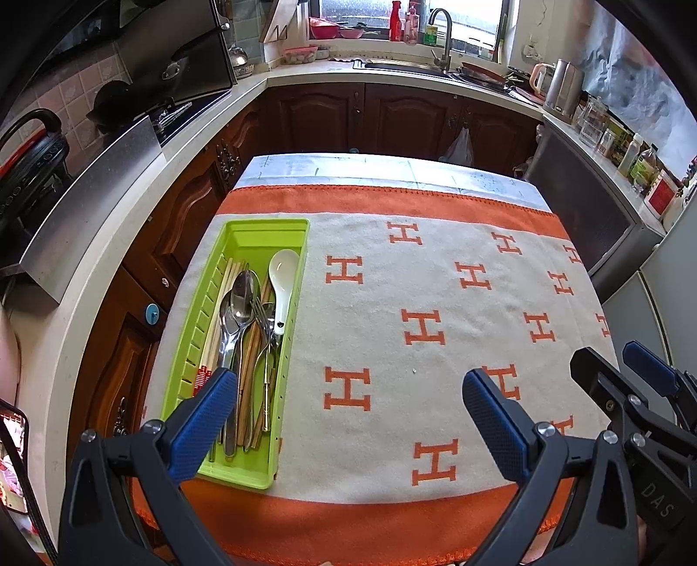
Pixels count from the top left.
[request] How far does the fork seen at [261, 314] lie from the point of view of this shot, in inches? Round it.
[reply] 11 in, roughly.
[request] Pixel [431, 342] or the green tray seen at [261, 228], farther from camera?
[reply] The green tray seen at [261, 228] is further.
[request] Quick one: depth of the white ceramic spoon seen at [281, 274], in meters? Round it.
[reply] 0.31 m or so.
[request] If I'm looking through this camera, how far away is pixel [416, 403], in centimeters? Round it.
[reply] Roughly 25 cm.
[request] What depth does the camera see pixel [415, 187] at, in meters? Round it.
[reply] Estimated at 0.45 m.
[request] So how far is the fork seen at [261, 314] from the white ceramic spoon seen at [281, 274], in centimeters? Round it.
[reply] It comes to 6 cm.
